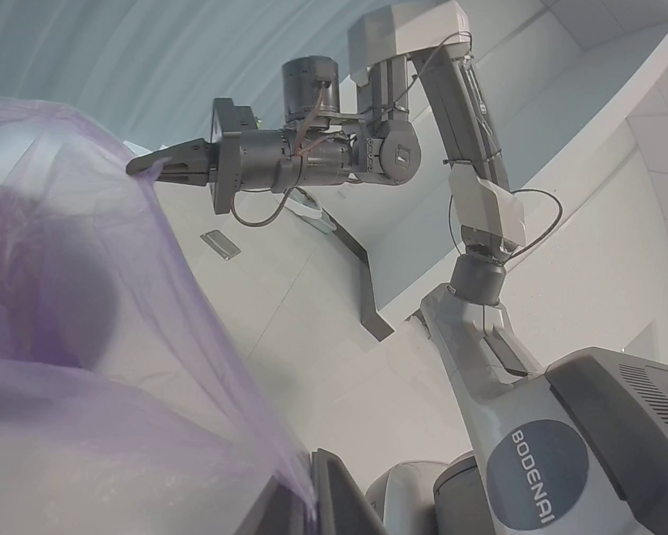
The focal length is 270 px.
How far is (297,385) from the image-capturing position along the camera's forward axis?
0.613 metres

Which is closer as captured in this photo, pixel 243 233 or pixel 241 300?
pixel 241 300

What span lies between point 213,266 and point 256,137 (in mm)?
546

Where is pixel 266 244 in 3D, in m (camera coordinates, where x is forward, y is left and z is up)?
(1.081, 0.266, 0.095)

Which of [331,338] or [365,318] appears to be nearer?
[331,338]

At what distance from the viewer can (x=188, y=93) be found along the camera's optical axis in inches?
32.60

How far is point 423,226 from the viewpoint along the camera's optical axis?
1.626m

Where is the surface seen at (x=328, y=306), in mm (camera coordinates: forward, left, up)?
(1093, 19, -154)

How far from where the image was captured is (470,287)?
15.67 inches

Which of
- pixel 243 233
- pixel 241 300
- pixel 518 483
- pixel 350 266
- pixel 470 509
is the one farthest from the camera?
pixel 350 266

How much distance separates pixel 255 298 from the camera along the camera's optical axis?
0.755 meters

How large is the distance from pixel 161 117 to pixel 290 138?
84.6cm

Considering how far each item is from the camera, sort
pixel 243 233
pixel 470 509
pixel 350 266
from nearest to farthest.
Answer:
pixel 470 509
pixel 243 233
pixel 350 266

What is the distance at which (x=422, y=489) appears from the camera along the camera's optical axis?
28.5 centimetres

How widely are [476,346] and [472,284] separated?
11.2 cm

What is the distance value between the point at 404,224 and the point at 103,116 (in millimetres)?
1794

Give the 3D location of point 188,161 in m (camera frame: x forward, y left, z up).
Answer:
(0.239, 0.136, 0.107)

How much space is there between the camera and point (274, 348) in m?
0.659

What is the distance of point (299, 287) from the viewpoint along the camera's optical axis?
101.9 centimetres

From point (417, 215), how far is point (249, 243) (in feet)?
4.196

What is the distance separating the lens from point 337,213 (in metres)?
2.178

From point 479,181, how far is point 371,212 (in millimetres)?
1816

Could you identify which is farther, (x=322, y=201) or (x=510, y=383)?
(x=322, y=201)
